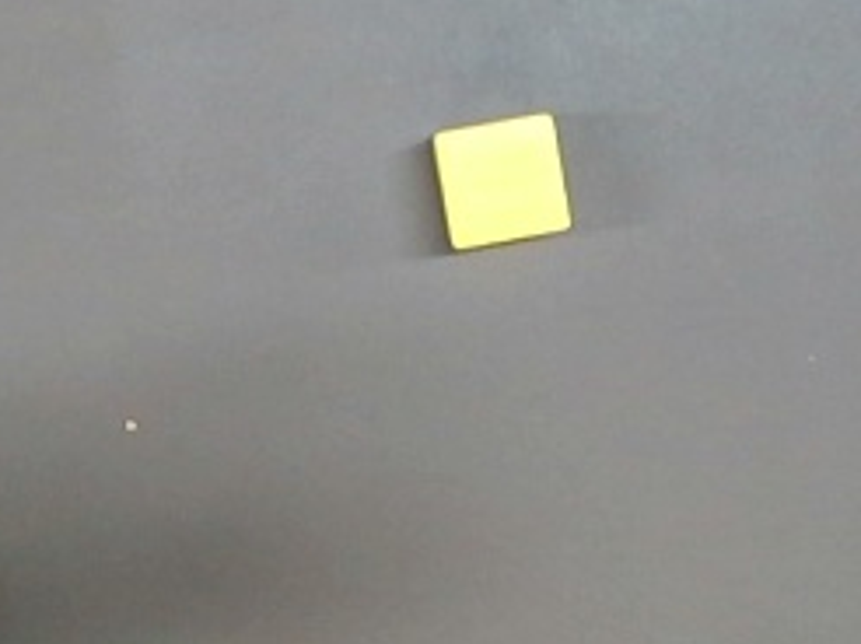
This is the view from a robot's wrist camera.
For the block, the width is two inches.
